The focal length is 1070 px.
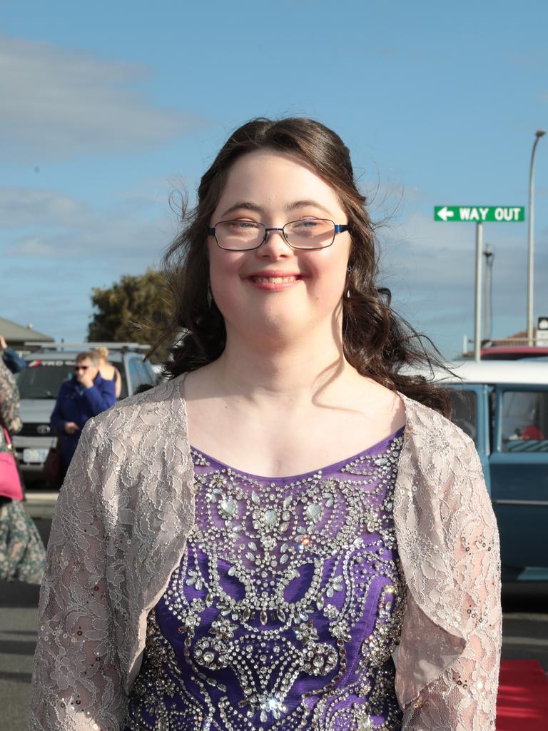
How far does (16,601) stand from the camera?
8203mm

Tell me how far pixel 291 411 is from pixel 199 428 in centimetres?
19

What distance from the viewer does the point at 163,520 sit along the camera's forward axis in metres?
2.06

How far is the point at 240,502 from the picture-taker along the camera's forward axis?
2.07 metres

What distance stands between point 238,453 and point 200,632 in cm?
36

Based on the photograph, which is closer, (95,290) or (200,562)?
(200,562)

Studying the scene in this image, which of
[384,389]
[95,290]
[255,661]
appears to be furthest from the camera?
[95,290]

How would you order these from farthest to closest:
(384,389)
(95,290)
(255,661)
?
(95,290) → (384,389) → (255,661)

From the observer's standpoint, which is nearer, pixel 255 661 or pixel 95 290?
pixel 255 661

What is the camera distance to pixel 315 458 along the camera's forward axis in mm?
2127

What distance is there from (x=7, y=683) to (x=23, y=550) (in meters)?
0.74

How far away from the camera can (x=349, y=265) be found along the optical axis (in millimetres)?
2398

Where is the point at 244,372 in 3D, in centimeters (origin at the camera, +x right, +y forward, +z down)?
(-6, 222, 2)

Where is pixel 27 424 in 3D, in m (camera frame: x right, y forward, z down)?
(-3.24, 14.06, 0.77)

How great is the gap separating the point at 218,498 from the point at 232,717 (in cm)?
41

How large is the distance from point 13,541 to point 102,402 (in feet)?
13.2

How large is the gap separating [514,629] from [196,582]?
6058mm

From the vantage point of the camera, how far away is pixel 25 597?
8383mm

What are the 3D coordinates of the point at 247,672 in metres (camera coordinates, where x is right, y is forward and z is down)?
(-0.05, 1.96, 0.56)

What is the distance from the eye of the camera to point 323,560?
2.00 meters

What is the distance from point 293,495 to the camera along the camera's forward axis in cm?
207

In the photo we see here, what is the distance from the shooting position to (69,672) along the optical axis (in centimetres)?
209
